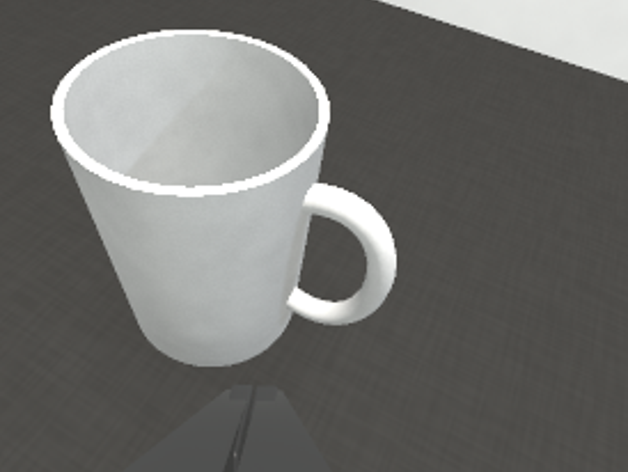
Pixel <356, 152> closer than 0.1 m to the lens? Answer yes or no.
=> No.
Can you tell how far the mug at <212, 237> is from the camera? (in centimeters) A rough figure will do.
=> 12 cm.
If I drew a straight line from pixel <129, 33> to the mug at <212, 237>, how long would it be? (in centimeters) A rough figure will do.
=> 32 cm.
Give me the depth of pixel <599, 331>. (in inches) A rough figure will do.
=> 9 in.
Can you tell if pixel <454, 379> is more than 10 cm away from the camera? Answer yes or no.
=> Yes.
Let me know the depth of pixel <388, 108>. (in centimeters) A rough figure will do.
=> 34 cm.
